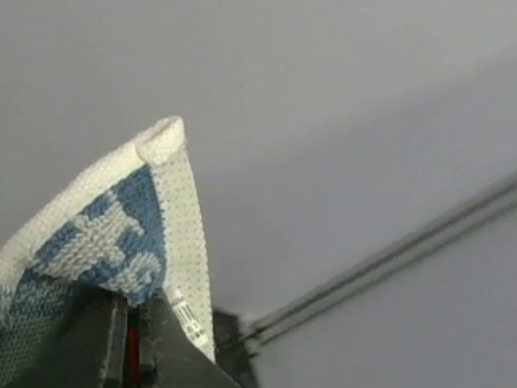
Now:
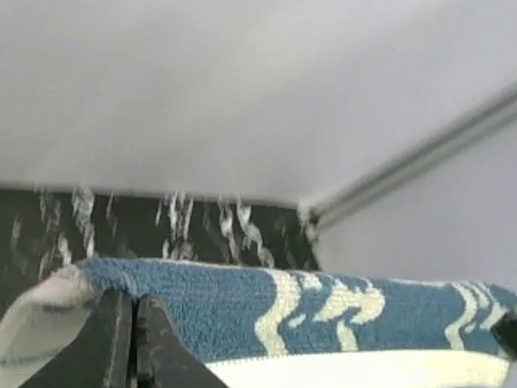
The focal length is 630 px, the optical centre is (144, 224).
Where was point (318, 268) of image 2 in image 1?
[256, 386]
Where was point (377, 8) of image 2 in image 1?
[322, 102]
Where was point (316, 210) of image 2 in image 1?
[260, 324]
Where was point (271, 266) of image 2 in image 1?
hidden
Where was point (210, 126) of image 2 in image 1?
hidden
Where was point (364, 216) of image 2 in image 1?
[307, 333]
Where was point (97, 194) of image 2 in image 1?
hidden
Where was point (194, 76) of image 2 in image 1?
hidden
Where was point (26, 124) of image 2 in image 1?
out of view
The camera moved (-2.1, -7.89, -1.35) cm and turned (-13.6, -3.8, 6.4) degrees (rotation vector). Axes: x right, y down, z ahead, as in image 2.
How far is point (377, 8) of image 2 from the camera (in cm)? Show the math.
Match in image 1: (322, 102)
Lens distortion: small
Corrected for the turn = (322, 102) rotated by (13.6, 3.8, -6.4) degrees = (360, -93)
Parallax in y = -93 - 8 = -101 px
Pixels from centre = -93 - 224 = -317 px
Depth = (focal length * move down - pixels from centre * move ahead) / parallax = (630 * (-7.89) - (-317) * (-1.35)) / (-101) = (-4970.7 - 427.95) / (-101) = -5398.65 / (-101) = 53.5 cm
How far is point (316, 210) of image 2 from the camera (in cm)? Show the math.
Match in image 1: (260, 324)
Lens distortion: small
Corrected for the turn = (260, 324) rotated by (13.6, 3.8, -6.4) degrees = (305, 158)
Parallax in y = 158 - 210 = -52 px
Pixels from centre = 158 - 224 = -66 px
Depth = (focal length * move down - pixels from centre * move ahead) / parallax = (630 * (-7.89) - (-66) * (-1.35)) / (-52) = (-4970.7 - 89.1) / (-52) = -5059.8 / (-52) = 97.3 cm
